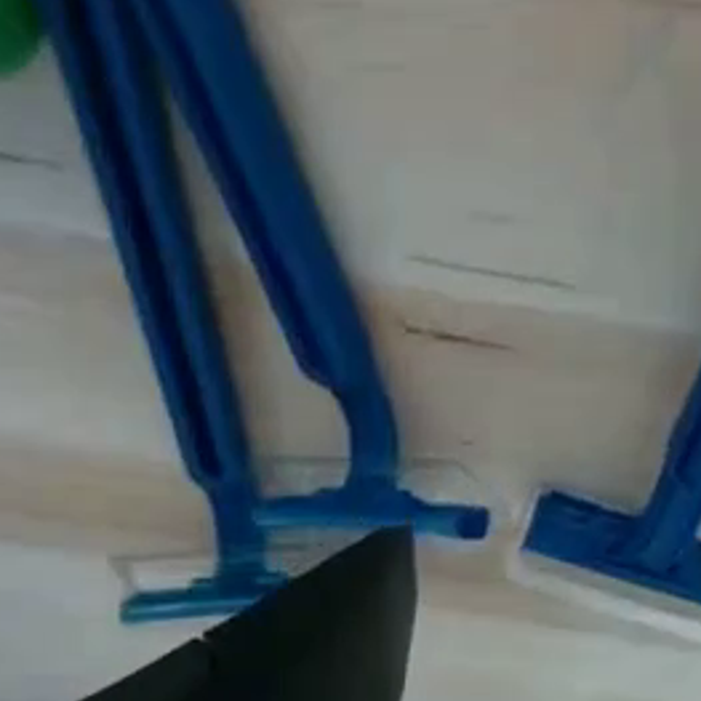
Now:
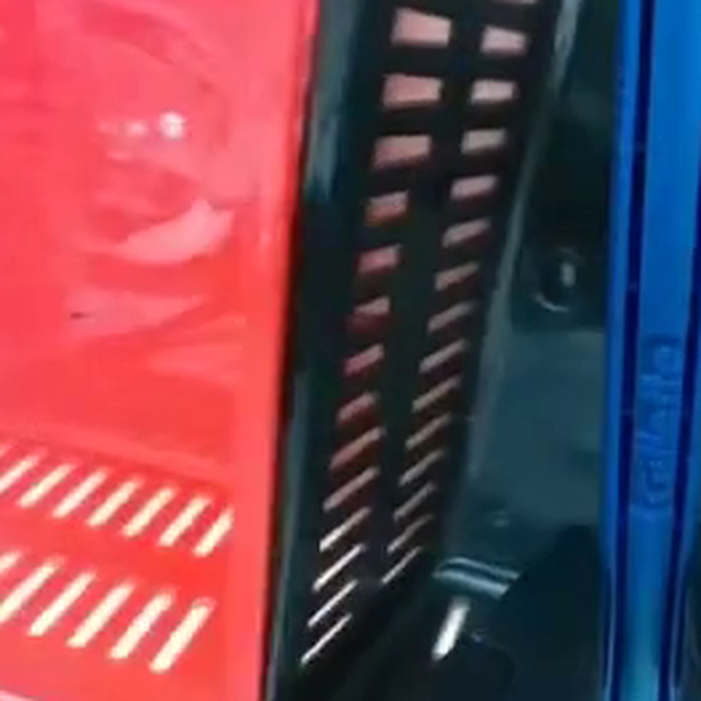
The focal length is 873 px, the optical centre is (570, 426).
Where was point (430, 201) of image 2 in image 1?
out of view
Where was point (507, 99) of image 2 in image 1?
out of view
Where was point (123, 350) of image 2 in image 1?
out of view
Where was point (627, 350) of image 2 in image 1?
moved
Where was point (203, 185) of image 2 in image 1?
out of view
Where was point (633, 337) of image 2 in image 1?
moved
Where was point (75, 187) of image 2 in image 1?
out of view
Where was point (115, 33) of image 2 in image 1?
out of view
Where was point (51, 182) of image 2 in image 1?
out of view
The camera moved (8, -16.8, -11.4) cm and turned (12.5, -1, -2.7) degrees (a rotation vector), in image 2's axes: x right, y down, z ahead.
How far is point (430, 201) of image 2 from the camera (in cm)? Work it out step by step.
In image 1: out of view, so can't triangulate
Estimated depth ≈ 11.4 cm
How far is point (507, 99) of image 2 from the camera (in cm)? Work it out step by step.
In image 1: out of view, so can't triangulate
Estimated depth ≈ 12.4 cm
